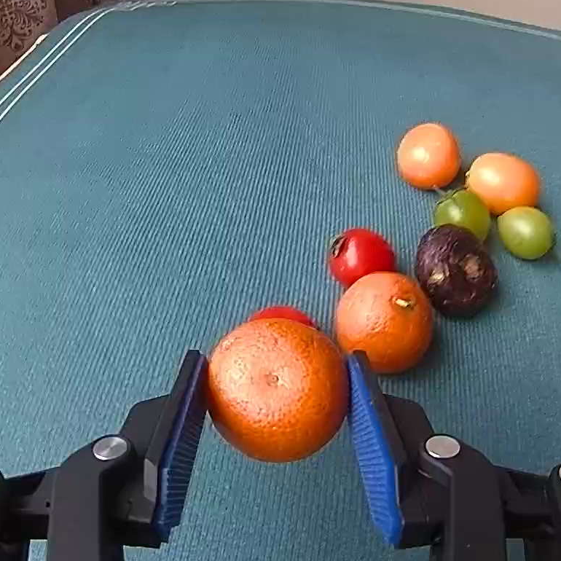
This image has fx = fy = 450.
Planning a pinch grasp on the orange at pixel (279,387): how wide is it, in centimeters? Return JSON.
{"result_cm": 3.4}
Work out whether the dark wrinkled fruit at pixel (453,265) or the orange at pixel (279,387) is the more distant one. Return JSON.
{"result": "dark wrinkled fruit"}
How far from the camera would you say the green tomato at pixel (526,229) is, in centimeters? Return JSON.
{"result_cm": 20.3}
